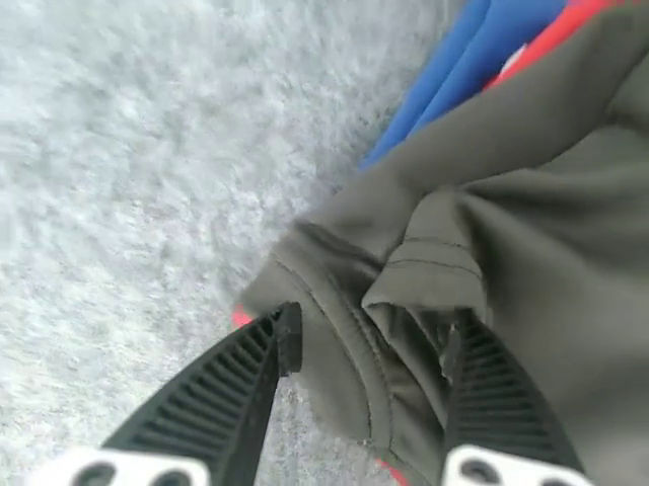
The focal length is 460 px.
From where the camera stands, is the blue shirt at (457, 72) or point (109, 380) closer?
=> The blue shirt at (457, 72)
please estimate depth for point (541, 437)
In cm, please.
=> 8.0 cm
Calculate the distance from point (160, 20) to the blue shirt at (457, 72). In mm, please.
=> 107 mm
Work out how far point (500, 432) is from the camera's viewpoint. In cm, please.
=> 8.1 cm
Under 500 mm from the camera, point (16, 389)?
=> Yes
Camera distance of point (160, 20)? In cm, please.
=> 16.6 cm
